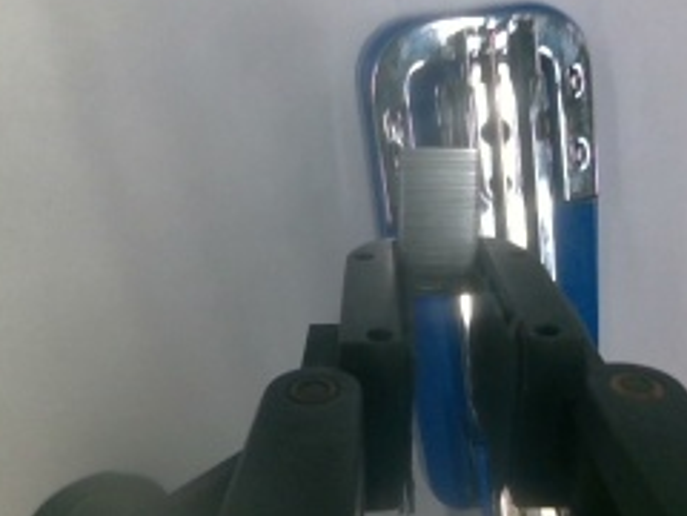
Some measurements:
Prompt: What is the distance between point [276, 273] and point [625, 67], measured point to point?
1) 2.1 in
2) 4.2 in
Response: 2

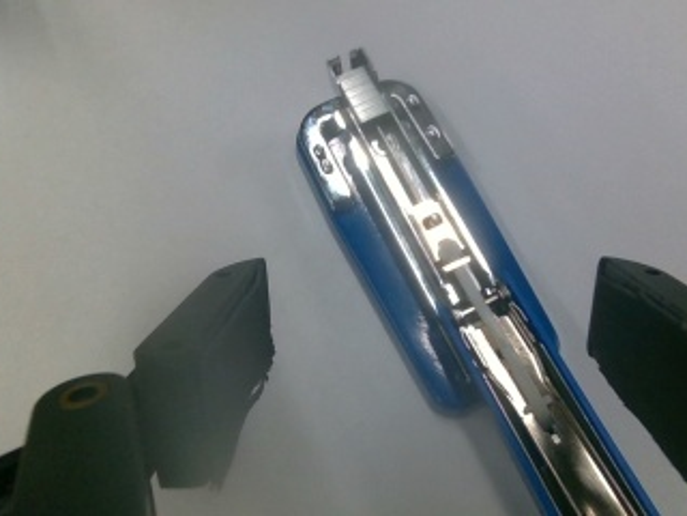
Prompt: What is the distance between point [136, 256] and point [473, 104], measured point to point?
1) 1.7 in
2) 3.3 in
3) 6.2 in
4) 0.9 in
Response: 3

